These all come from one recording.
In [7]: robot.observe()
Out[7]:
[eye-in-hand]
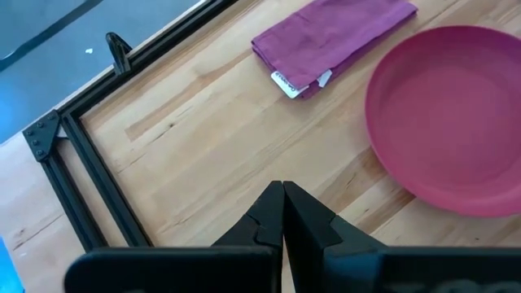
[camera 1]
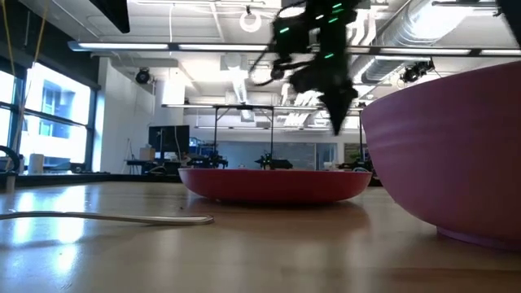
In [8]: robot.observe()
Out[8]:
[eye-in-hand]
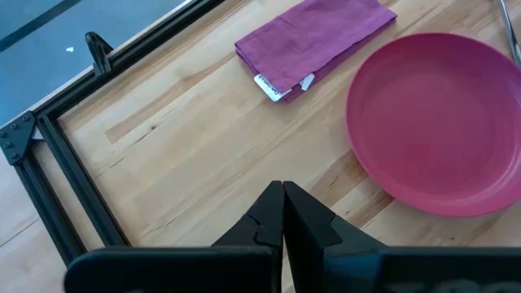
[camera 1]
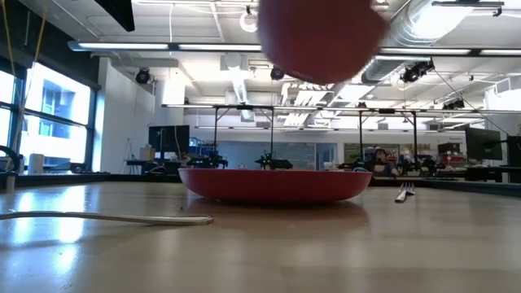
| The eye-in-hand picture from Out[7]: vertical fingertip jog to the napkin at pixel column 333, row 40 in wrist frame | 73 millimeters up |
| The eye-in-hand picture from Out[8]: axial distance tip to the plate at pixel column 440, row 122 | 261 millimeters |
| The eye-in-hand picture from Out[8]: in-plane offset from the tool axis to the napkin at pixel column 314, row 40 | 68 millimeters right; 73 millimeters up |
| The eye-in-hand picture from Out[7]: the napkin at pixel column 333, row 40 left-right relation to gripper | right |
